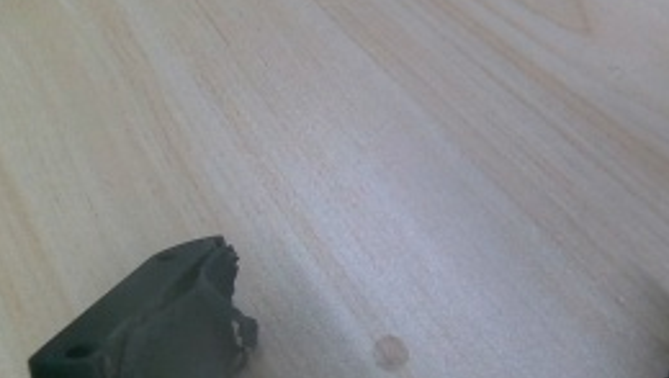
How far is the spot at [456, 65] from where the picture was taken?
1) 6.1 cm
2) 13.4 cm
2
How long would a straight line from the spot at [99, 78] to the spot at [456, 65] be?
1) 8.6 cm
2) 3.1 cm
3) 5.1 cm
1
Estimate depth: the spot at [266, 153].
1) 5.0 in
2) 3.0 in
1
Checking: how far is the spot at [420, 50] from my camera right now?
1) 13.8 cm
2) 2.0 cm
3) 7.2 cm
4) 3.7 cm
1
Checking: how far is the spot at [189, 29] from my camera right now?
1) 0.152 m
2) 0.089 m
1
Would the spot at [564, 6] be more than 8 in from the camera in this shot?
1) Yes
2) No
2
